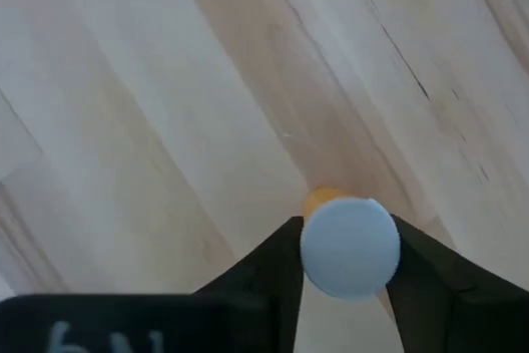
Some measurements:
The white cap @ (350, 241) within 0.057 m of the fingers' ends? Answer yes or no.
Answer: yes
